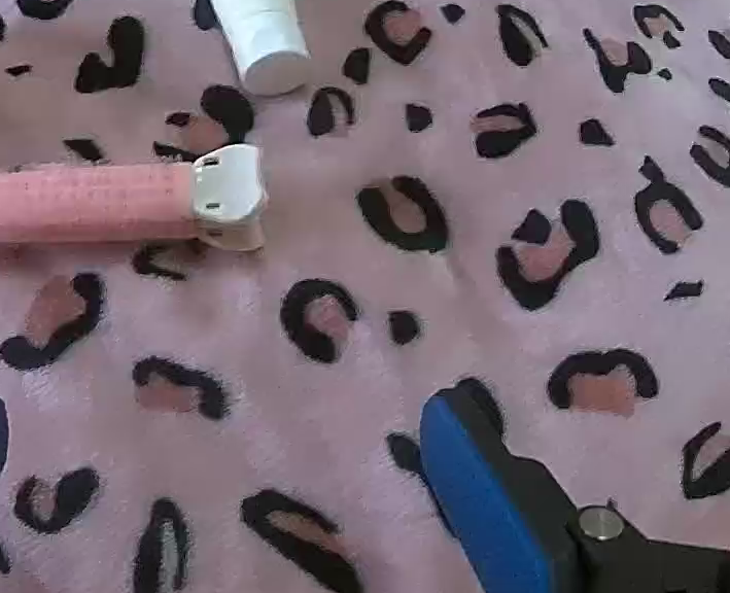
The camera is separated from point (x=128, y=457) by 17.6 cm.
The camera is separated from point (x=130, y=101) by 23.2 cm.
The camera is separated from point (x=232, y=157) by 20.0 cm.
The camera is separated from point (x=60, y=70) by 23.2 cm.
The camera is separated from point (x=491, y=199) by 23.8 cm.
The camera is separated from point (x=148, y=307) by 19.8 cm.
